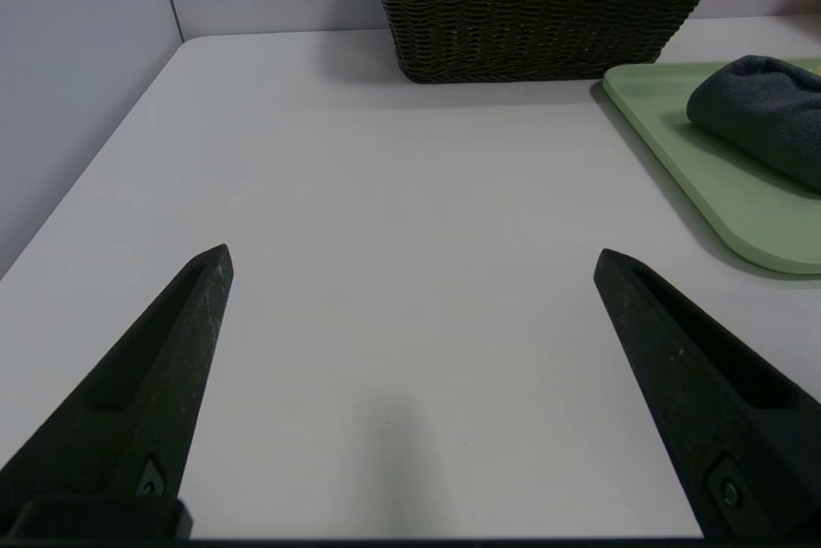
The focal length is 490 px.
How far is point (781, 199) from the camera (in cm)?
31.2
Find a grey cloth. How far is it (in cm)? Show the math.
Location: (785, 113)
Endpoints: (764, 162), (812, 73)
Apparent size = √((812 - 764)² + (162 - 73)²) = 101 px
True size ≈ 6.2 cm
Distance = focal length × true size / apparent size = 490 × 6.2 / 101 = 30.1 cm
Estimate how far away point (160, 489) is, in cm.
7.9
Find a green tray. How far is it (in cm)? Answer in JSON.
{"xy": [791, 229], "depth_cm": 29.0}
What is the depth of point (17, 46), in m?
0.33
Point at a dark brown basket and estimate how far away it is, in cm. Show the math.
Location: (467, 40)
Endpoints: (394, 41), (667, 41)
Apparent size = 667 - 394 = 273 px
True size ≈ 24.2 cm
Distance = focal length × true size / apparent size = 490 × 24.2 / 273 = 43.4 cm
